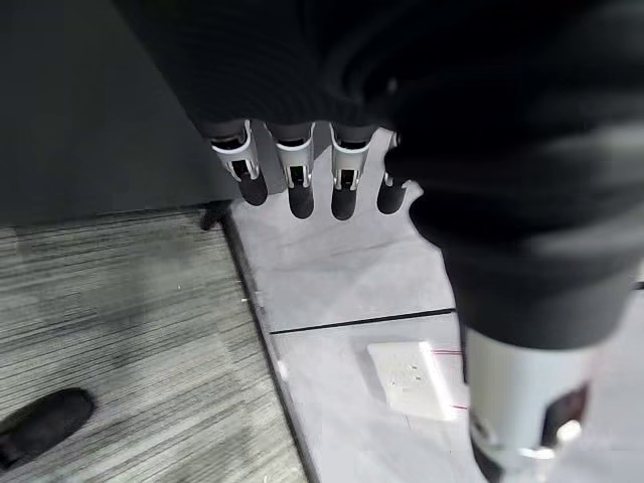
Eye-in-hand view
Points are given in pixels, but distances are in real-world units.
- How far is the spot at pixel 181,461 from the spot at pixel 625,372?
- About 65.3 cm
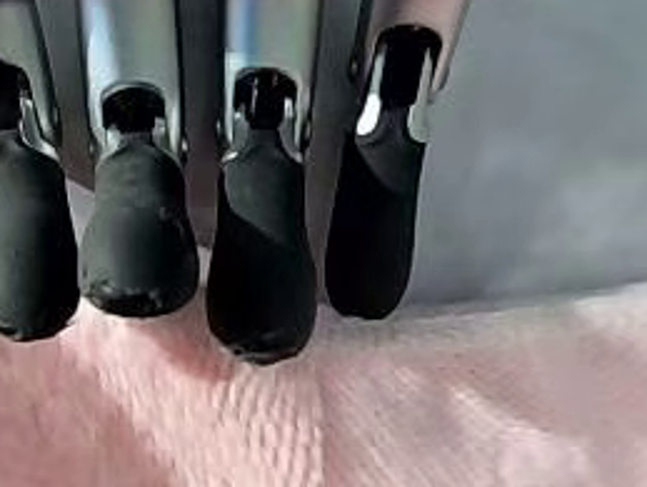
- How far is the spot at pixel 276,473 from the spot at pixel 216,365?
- About 2.0 cm
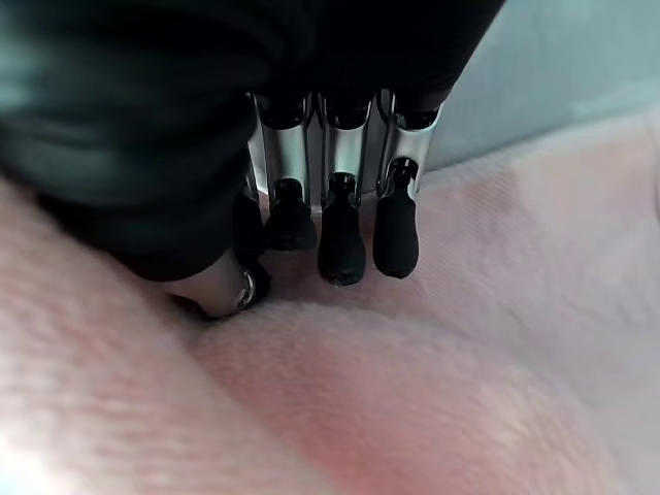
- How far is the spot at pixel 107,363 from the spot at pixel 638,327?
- About 20.8 cm
